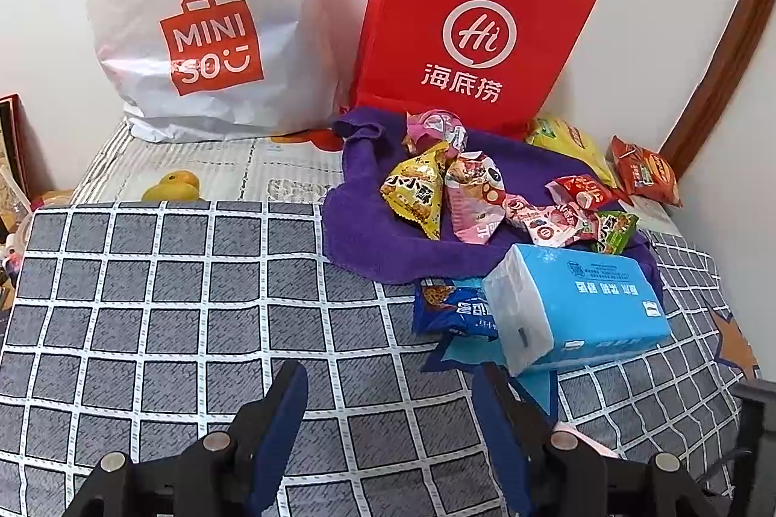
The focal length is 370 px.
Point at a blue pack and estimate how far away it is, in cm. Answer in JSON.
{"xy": [444, 307], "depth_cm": 25.5}
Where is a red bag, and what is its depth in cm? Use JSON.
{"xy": [474, 23], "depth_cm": 31.9}
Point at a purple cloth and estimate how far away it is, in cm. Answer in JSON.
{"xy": [367, 238], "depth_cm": 25.7}
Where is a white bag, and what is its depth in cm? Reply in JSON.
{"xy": [206, 18], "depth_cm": 23.5}
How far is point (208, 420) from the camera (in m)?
0.18
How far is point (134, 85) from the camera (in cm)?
26.3
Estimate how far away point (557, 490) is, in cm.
6.3
